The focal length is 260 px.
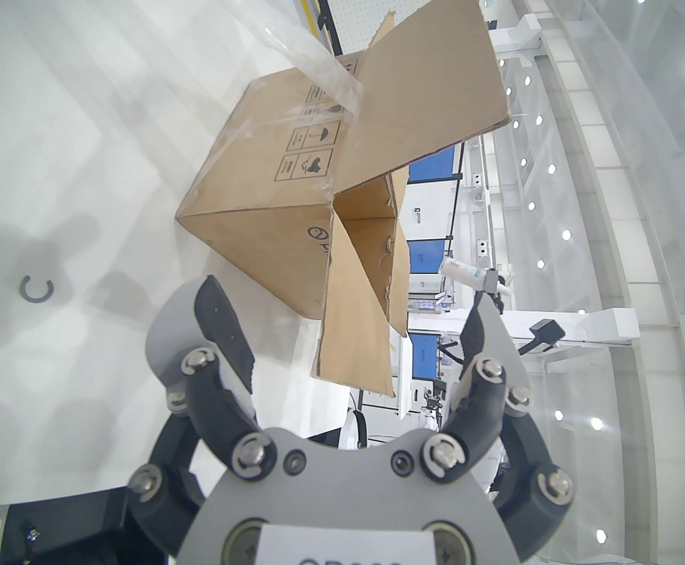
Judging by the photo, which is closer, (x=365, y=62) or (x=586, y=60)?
(x=365, y=62)

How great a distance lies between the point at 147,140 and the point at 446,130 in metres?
0.243

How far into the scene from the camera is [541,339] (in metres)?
0.417

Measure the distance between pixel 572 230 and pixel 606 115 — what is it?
2367 mm

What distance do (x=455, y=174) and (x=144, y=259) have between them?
334.7 cm

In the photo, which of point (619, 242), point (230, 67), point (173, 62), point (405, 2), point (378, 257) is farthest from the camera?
point (619, 242)

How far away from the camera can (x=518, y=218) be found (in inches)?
254.50

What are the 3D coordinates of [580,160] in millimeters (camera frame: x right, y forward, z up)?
(4868, 5067, 2577)

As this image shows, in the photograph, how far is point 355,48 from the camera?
1.947 meters

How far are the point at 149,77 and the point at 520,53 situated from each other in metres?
8.275

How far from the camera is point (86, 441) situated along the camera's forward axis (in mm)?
168

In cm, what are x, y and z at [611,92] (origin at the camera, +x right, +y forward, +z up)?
(507.4, 433.1, 368.9)

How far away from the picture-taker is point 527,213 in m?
6.304

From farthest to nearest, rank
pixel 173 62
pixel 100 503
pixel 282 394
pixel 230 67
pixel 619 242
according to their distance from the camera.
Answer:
pixel 619 242
pixel 282 394
pixel 230 67
pixel 173 62
pixel 100 503

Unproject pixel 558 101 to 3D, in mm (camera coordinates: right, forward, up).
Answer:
(4677, 5311, 4074)

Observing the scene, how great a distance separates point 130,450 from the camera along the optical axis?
0.196m

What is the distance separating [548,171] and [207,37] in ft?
25.088

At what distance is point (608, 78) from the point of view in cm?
429.7

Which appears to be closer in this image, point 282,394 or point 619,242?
point 282,394

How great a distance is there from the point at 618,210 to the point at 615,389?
3.401 m

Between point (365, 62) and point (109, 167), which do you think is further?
point (365, 62)

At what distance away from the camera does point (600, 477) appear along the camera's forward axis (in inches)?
167.11

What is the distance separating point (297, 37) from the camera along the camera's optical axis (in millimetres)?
183
